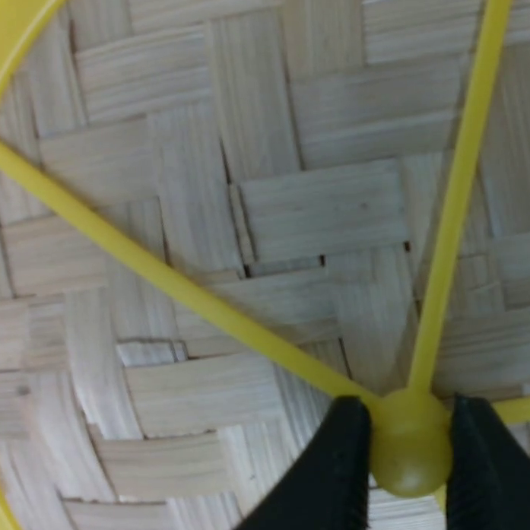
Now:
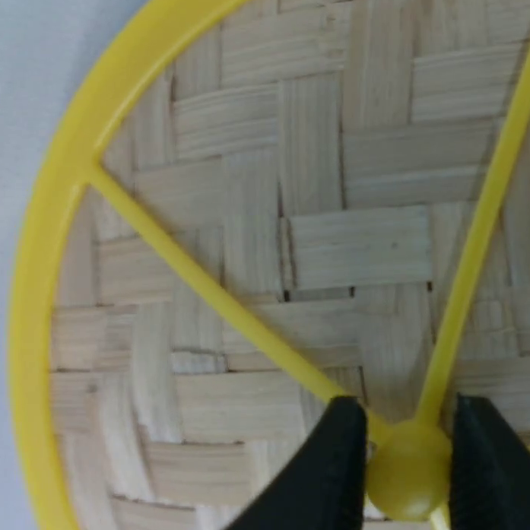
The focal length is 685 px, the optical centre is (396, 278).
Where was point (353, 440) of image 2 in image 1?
on the gripper
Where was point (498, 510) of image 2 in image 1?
on the gripper
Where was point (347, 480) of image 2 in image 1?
on the gripper
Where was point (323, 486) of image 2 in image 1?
on the gripper
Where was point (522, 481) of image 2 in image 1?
on the gripper
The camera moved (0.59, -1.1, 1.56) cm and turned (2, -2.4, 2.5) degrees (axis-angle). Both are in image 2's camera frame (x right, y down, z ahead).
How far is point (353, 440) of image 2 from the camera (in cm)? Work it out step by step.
Match in image 1: it moves with the camera, so can't triangulate
Estimated depth: about 9.9 cm
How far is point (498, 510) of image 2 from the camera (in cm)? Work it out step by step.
Match in image 1: it moves with the camera, so can't triangulate
Estimated depth: about 8.2 cm
